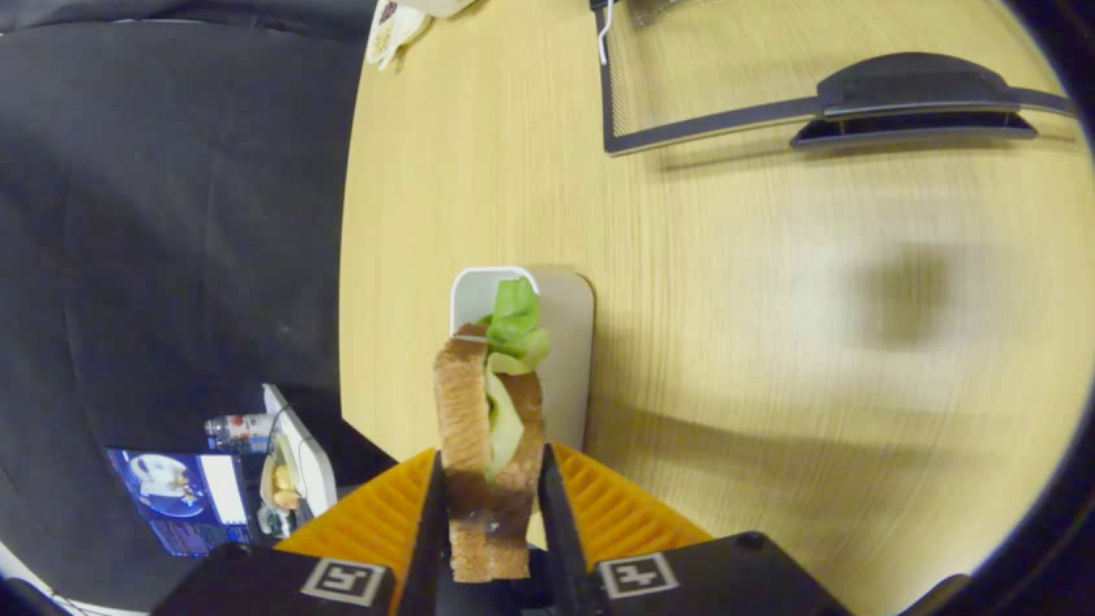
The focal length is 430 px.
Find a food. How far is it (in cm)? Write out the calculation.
Location: (493, 445)
Edges: (440, 430), (543, 430)
Apparent size = 543 − 440 = 103 px
True size ≈ 3.1 cm
Distance from the camera = focal length × true size / apparent size = 430 × 3.1 / 103 = 12.9 cm
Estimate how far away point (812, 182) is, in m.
0.131
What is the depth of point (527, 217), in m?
0.256
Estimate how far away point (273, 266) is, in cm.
82.4
